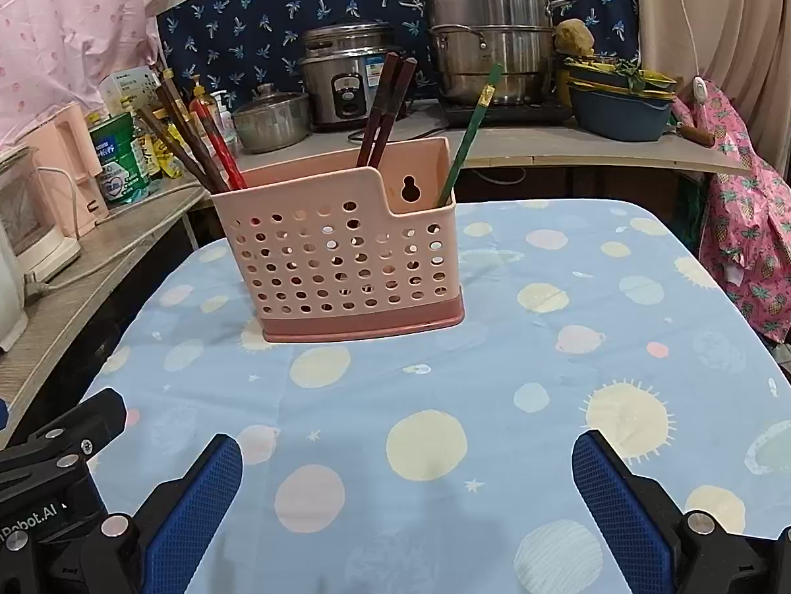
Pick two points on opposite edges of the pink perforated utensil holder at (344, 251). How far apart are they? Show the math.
Physical span ~ 15.9 cm
Edges: (328, 154), (354, 338)
Apparent span = sqrt((354 - 328)**2 + (338 - 154)**2) = 186 px
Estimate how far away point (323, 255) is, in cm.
30.4
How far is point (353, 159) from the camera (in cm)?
31.5
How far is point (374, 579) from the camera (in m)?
0.19
